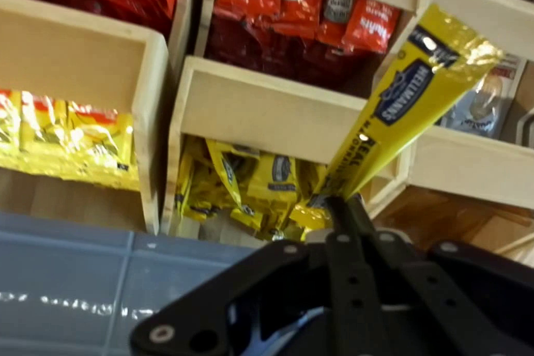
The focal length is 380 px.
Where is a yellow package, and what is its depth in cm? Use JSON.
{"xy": [447, 58], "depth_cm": 11.3}
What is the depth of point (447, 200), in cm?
38.7
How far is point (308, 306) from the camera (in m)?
0.127
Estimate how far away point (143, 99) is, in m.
0.205
